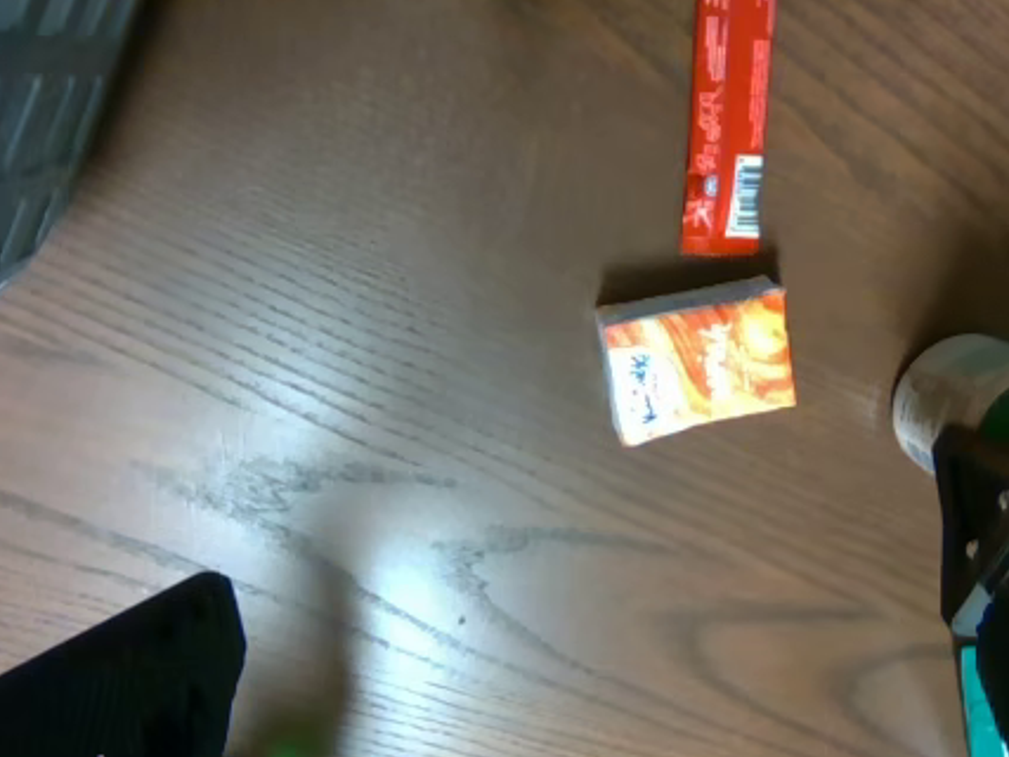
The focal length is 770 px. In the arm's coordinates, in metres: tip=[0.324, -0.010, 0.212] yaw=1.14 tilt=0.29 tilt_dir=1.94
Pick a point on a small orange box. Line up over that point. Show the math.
Small orange box: pixel (695, 346)
Where the gripper would land: (488, 296)
Gap right in the picture: about 0.076 m
Gap up in the picture: about -0.015 m
Picture right, in the arm's axes = (cos(yaw), sin(yaw)) = (cos(1.14), sin(1.14)) = (0.418, 0.909)
Picture up, in the arm's axes = (-sin(yaw), cos(yaw)) = (-0.909, 0.418)
Move = gap right * picture right + gap up * picture up = 0.076 * (0.418, 0.909) + (-0.015) * (-0.909, 0.418) = (0.045, 0.063) m
Goal = tip + move = (0.324, -0.010) + (0.045, 0.063) = (0.369, 0.053) m
Length of the move = sqrt(0.045^2 + 0.063^2) = 0.077 m
Lined up to begin with (within 0.02 m)? 0.077 >= 0.02, so no
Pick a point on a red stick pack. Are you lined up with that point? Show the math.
Red stick pack: pixel (710, 154)
Where the gripper would land: (488, 296)
Gap right in the picture: about 0.086 m
Gap up in the picture: about 0.056 m
Picture right, in the arm's axes = (cos(yaw), sin(yaw)) = (cos(1.14), sin(1.14)) = (0.418, 0.909)
Picture up, in the arm's axes = (-sin(yaw), cos(yaw)) = (-0.909, 0.418)
Move = gap right * picture right + gap up * picture up = 0.086 * (0.418, 0.909) + 0.056 * (-0.909, 0.418) = (-0.015, 0.102) m
Goal = tip + move = (0.324, -0.010) + (-0.015, 0.102) = (0.309, 0.092) m
Length of the move = sqrt((-0.015)^2 + 0.102^2) = 0.103 m
Lined up (within 0.02 m)? 0.103 >= 0.02, so no
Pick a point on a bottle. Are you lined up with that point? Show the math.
Bottle: pixel (979, 384)
Where the gripper would land: (488, 296)
Gap right in the picture: about 0.192 m
Gap up in the picture: about -0.033 m
Picture right, in the arm's axes = (cos(yaw), sin(yaw)) = (cos(1.14), sin(1.14)) = (0.418, 0.909)
Picture up, in the arm's axes = (-sin(yaw), cos(yaw)) = (-0.909, 0.418)
Move = gap right * picture right + gap up * picture up = 0.192 * (0.418, 0.909) + (-0.033) * (-0.909, 0.418) = (0.110, 0.161) m
Goal = tip + move = (0.324, -0.010) + (0.110, 0.161) = (0.434, 0.151) m
Length of the move = sqrt(0.110^2 + 0.161^2) = 0.195 m
Lined up (within 0.02 m)? 0.195 >= 0.02, so no
